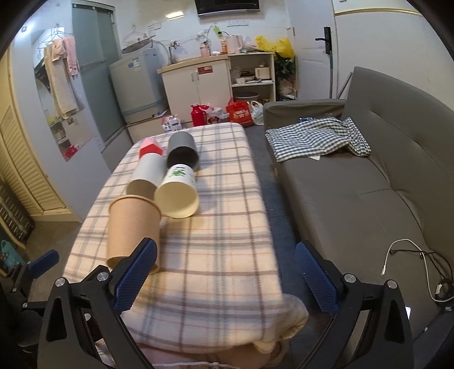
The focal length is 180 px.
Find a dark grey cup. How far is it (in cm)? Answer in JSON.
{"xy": [182, 150], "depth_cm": 34.1}
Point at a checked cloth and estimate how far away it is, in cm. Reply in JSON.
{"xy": [215, 295], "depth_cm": 18.6}
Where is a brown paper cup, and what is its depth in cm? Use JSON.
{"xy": [134, 217], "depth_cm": 20.2}
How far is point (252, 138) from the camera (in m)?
1.562
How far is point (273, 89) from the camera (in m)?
1.701
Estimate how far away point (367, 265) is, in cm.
33.8
